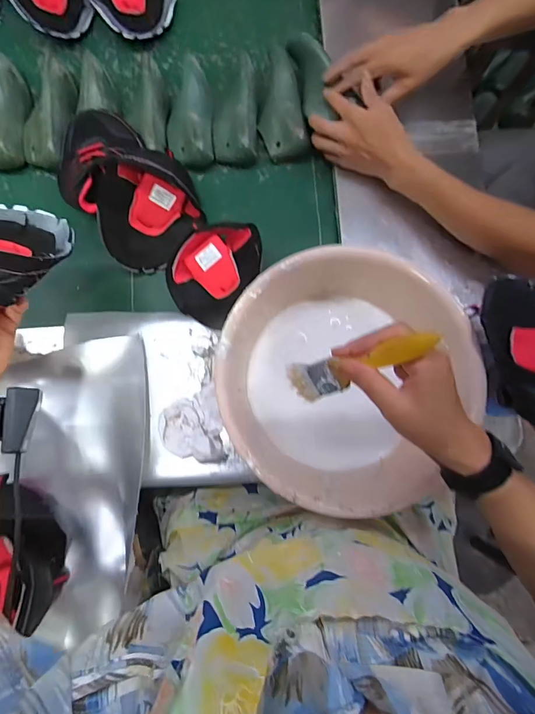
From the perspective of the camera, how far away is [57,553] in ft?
1.570

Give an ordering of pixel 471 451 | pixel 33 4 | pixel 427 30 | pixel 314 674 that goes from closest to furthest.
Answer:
pixel 314 674
pixel 471 451
pixel 427 30
pixel 33 4

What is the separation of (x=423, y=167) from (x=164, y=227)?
39.0 centimetres

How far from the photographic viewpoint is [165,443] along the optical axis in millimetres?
521

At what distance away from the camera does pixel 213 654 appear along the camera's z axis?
7.86 inches

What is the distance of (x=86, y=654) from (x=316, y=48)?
0.769 meters

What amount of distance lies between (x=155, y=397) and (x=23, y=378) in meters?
0.191

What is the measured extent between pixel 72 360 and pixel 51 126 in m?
0.378

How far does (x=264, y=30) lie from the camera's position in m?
0.659

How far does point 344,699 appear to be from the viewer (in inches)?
8.40

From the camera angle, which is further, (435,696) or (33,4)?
(33,4)

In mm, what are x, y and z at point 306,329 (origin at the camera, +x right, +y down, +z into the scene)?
(56, -40, 530)

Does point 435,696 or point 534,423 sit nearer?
point 435,696

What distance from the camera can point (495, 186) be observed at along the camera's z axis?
0.688m

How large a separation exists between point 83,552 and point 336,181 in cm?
66.6

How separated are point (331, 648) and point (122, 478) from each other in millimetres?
361

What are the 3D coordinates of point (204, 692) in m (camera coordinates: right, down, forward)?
(-0.031, 0.167, 0.182)

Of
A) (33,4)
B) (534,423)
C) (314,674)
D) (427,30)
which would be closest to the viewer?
(314,674)

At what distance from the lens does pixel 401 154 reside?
20.40 inches

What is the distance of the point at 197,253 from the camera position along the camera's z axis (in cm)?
55.0

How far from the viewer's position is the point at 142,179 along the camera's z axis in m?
0.529

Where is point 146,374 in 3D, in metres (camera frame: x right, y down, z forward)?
(-0.176, 0.026, 0.532)

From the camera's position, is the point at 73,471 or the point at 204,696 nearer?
the point at 204,696
